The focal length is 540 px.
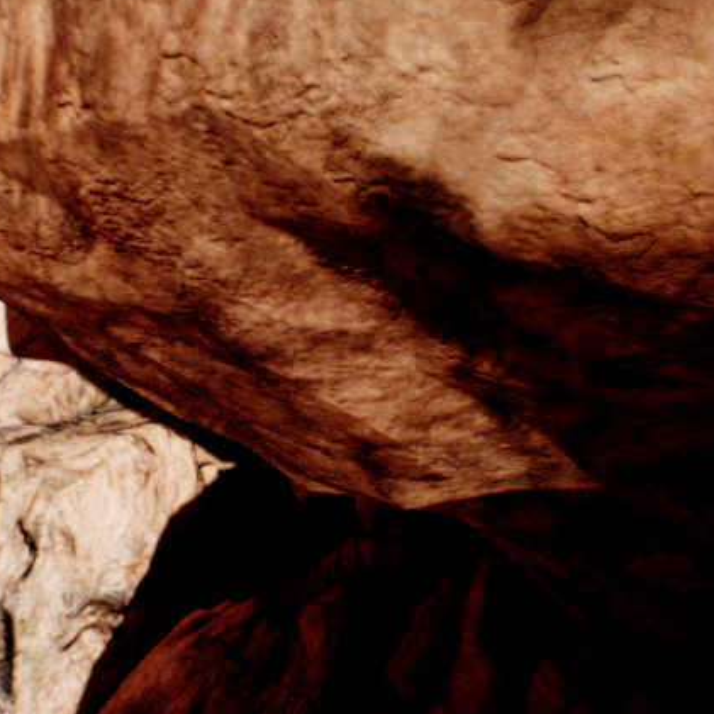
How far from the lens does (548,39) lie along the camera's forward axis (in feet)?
5.45

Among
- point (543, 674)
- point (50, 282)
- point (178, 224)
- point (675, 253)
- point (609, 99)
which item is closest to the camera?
point (609, 99)

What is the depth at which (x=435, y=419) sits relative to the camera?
12.5 feet

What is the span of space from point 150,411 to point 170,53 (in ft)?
44.5

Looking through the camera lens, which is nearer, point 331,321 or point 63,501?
point 331,321

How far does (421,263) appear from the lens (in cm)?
257

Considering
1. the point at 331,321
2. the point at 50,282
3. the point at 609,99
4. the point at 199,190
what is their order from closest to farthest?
the point at 609,99
the point at 199,190
the point at 331,321
the point at 50,282

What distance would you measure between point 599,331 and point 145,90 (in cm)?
216

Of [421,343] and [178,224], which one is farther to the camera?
[421,343]

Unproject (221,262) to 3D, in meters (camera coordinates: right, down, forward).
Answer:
(-0.72, -0.51, 2.88)

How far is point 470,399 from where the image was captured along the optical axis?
3.66m

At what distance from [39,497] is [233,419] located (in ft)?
29.8

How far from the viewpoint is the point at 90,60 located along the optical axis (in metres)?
2.25

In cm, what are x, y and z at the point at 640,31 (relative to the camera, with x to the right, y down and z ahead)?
(84, -97, 156)

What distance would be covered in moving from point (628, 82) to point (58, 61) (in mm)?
2273

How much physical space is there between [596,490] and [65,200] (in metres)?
4.48

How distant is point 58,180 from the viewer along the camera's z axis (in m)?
2.67

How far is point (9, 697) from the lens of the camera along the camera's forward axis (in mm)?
10278

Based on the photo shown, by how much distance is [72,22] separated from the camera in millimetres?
2252

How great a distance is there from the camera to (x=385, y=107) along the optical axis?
1950mm

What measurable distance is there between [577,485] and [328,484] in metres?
3.02

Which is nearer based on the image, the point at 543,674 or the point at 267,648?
the point at 543,674

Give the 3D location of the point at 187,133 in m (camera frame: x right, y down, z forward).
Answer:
(-0.72, -0.95, 2.27)
